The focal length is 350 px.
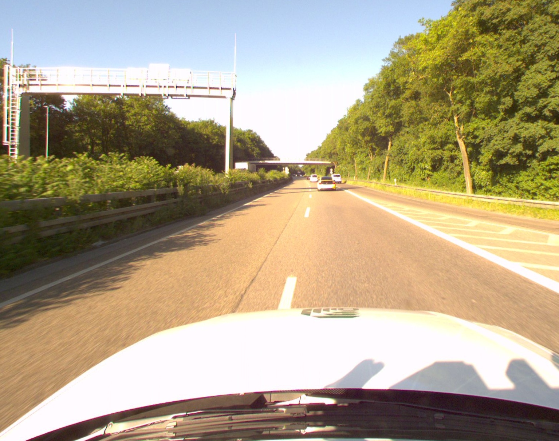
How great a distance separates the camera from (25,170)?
8.32m

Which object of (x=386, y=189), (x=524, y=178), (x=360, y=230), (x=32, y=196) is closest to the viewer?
(x=32, y=196)

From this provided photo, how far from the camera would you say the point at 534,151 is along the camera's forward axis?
16584mm

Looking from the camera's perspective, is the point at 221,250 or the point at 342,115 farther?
the point at 342,115

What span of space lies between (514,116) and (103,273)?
19506 mm

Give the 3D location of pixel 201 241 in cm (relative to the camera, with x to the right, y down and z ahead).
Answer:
(-177, 45, 889)

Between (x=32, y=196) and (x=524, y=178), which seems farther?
(x=524, y=178)

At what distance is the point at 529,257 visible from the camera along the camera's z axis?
231 inches

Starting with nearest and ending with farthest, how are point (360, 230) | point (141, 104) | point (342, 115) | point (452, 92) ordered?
point (360, 230) → point (452, 92) → point (141, 104) → point (342, 115)

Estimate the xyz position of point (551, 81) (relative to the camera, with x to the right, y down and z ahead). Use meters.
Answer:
(12.51, -6.21, 14.09)

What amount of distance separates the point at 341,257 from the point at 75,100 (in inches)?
2666

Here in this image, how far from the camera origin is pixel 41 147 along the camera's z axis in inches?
1994

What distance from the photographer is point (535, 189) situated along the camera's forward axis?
1669 cm

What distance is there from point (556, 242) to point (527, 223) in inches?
184

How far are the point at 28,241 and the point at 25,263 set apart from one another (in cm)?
43

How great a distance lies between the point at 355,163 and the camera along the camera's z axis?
231 ft

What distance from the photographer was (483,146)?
62.6 ft

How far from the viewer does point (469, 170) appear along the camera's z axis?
23.6m

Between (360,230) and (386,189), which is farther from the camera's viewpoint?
(386,189)

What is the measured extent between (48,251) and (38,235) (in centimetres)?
40

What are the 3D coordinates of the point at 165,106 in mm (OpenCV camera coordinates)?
(-20035, -20232, 64378)

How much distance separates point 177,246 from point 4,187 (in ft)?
10.5

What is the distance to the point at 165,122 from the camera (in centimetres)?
6837
